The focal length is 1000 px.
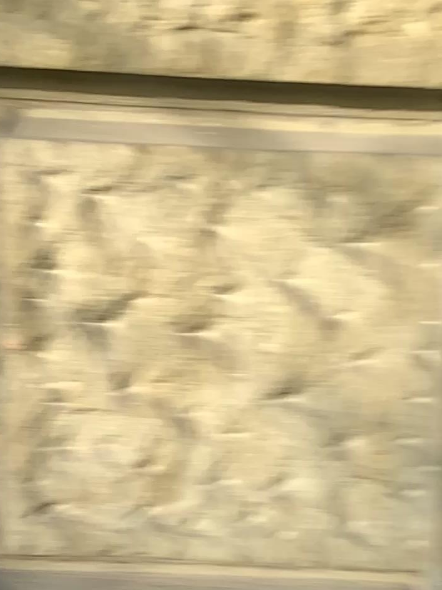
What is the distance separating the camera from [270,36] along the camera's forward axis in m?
1.01

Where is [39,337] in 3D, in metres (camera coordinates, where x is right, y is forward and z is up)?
(-0.19, 1.06, -0.05)

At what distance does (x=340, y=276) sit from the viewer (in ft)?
3.39

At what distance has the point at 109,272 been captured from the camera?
3.44ft

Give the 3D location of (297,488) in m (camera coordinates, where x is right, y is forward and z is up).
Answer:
(0.08, 1.05, -0.21)

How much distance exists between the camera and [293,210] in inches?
40.5

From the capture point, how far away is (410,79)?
3.28 feet

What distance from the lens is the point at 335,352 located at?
1.04 m

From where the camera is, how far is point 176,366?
1.05m

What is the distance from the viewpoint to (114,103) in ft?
3.56

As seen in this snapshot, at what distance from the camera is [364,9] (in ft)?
3.29

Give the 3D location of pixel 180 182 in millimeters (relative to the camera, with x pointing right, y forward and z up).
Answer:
(-41, 1034, 114)
